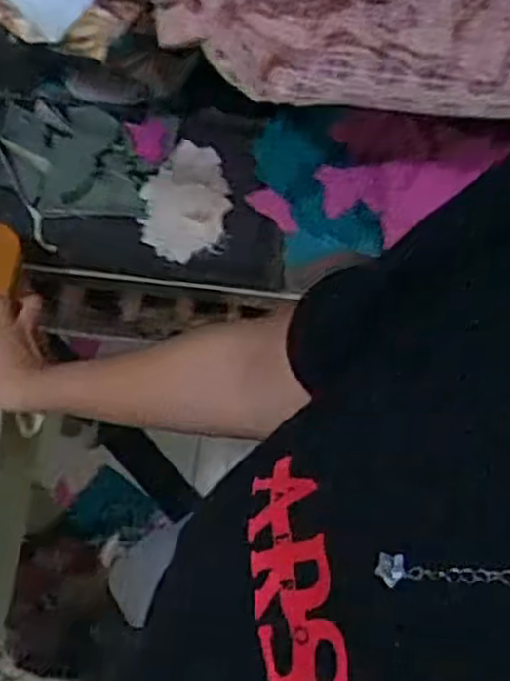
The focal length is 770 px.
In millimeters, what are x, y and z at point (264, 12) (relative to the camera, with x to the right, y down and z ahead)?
(5, -260, 612)

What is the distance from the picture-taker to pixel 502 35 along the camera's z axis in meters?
0.63

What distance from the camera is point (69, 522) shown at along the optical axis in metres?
1.31

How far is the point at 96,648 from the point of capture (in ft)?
4.08

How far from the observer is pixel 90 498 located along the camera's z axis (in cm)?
133.6

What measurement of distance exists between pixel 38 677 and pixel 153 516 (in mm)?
321

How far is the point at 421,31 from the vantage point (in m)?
0.60

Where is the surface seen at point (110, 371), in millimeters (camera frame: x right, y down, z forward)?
(-105, 22, 542)

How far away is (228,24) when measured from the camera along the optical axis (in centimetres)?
60.7

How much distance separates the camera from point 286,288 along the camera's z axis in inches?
34.56

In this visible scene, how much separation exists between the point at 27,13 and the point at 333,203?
40.9cm

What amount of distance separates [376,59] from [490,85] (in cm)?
9.4

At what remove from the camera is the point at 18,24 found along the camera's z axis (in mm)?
652

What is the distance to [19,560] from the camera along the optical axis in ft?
4.16

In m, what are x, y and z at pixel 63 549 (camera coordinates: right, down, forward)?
(-0.332, 0.360, 1.298)
